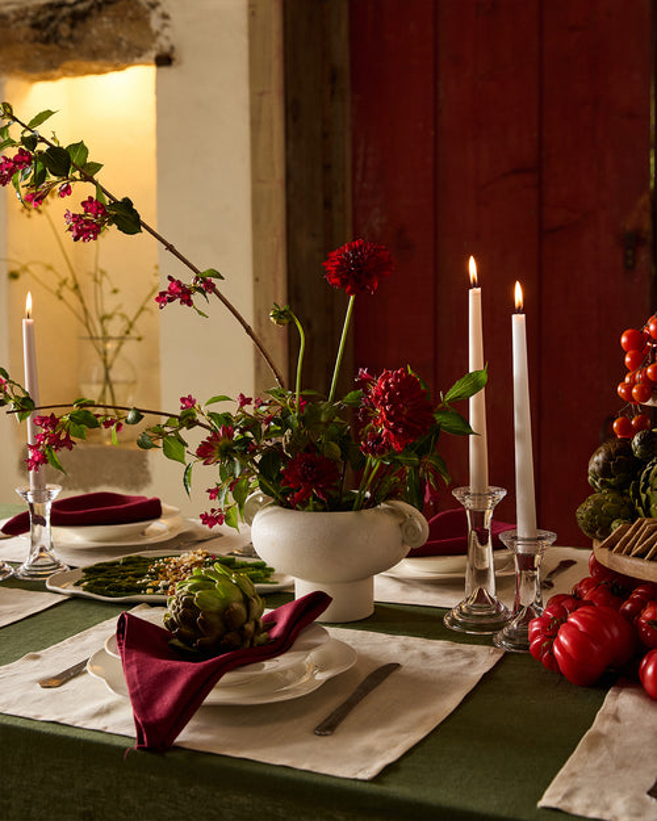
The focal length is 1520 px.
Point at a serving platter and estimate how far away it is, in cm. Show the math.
Location: (154, 598)
Edge pixels: (46, 585), (293, 579)
Size in pixels = √((293 - 46)² + (585 - 579)²) = 247 px
Real size ≈ 31.2 cm
Depth = focal length · real size / size in pixels = 1520 · 31.2 / 247 = 192.0 cm
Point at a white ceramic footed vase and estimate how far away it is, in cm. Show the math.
Location: (335, 548)
Edge pixels: (251, 540), (422, 544)
Size in pixels = √((422 - 251)² + (544 - 540)²) = 171 px
Real size ≈ 19.2 cm
Depth = focal length · real size / size in pixels = 1520 · 19.2 / 171 = 170.7 cm
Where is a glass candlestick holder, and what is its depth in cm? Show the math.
Location: (478, 568)
Edge pixels: (477, 633), (480, 491)
Size in pixels = √((480 - 477)² + (633 - 491)²) = 142 px
Real size ≈ 16.2 cm
Depth = focal length · real size / size in pixels = 1520 · 16.2 / 142 = 173.4 cm
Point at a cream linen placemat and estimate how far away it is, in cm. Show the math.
Location: (456, 585)
Edge pixels: (375, 598), (588, 566)
Size in pixels = √((588 - 375)² + (598 - 566)²) = 215 px
Real size ≈ 26.9 cm
Depth = focal length · real size / size in pixels = 1520 · 26.9 / 215 = 190.2 cm
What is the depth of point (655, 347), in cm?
175.3
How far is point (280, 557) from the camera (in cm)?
171.3
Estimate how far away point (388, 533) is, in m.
1.71
